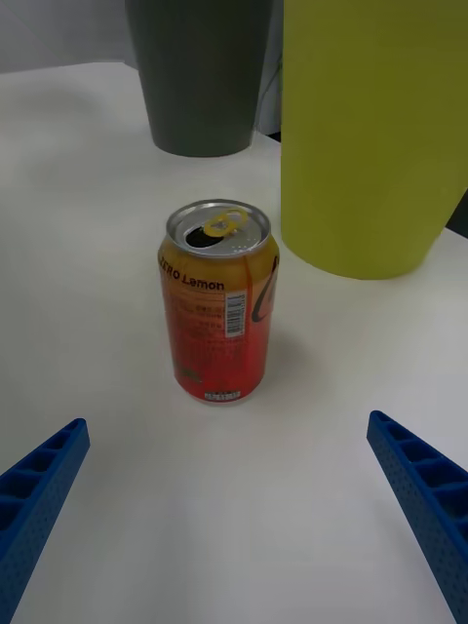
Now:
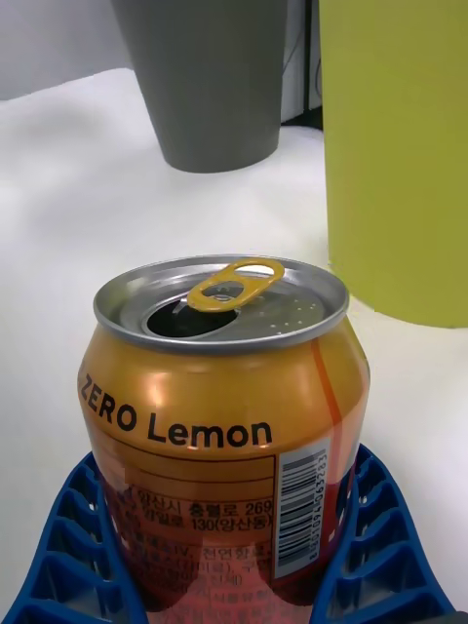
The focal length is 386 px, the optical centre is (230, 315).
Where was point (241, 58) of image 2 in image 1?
[227, 67]
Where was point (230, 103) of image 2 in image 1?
[215, 102]
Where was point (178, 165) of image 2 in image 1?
[167, 148]
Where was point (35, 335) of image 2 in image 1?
[42, 258]
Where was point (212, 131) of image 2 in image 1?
[197, 122]
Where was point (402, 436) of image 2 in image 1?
[313, 338]
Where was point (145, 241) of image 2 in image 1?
[135, 202]
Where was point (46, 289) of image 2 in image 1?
[50, 227]
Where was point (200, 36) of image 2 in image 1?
[196, 45]
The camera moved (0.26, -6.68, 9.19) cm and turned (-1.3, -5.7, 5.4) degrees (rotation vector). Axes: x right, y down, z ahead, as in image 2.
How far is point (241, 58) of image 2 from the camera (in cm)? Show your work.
In image 1: (227, 67)
Lens distortion: small
With the camera's turn undone = (227, 67) rotated by (1.3, 5.7, -5.4) degrees = (241, 54)
Disparity in y = 54 - 58 = -4 px, too small to triangulate
Depth ≈ 38.8 cm
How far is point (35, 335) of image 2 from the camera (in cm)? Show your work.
In image 1: (42, 258)
Lens distortion: small
With the camera's turn undone = (42, 258) rotated by (1.3, 5.7, -5.4) degrees = (82, 267)
Disparity in y = 267 - 335 = -68 px
Pixels from centre = 267 - 315 = -48 px
Depth = (focal length · move down - pixels from centre · move ahead) / disparity = (386 · (-6.68) - (-48) · 9.19) / (-68) = (-2578.48 - (-441.12)) / (-68) = -2137.36 / (-68) = 31.4 cm
